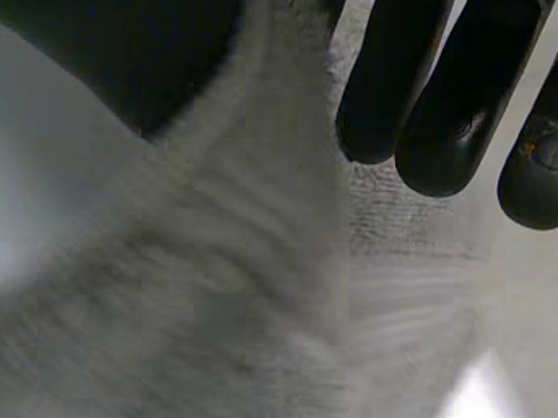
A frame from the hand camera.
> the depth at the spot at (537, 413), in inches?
22.4 in
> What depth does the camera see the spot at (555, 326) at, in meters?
0.558 m
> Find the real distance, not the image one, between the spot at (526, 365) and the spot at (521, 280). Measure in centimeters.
7.9 cm
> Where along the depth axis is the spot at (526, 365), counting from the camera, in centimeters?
57.2 cm
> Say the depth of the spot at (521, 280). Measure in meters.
0.574 m
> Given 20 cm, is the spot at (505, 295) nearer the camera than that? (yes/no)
No
